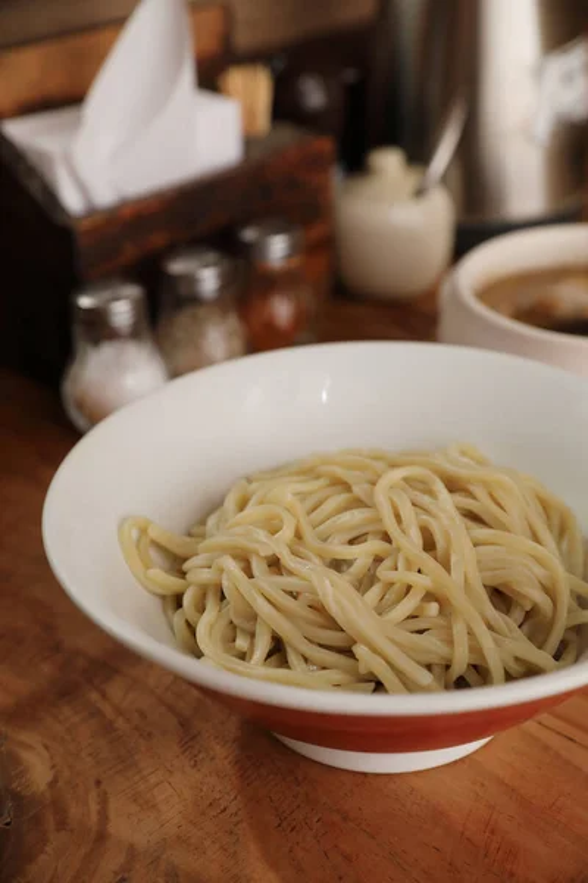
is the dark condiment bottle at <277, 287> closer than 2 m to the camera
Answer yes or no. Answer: Yes.
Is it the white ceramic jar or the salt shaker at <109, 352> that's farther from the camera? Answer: Of the pair the white ceramic jar and the salt shaker at <109, 352>, the one farther out is the white ceramic jar.
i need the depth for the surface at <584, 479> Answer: Looking through the camera, the surface at <584, 479> is about 0.691 m away.
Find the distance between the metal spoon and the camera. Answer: The distance from the camera to the metal spoon is 0.974 m.
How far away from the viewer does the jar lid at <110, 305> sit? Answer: From the look of it, the jar lid at <110, 305> is 0.804 m from the camera.
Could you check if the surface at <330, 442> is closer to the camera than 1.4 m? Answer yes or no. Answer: Yes.
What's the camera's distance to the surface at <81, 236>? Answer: Along the camera's viewing axis, the surface at <81, 236> is 0.821 m out.
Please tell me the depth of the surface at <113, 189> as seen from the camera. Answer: The camera is separated from the surface at <113, 189> by 0.841 m.
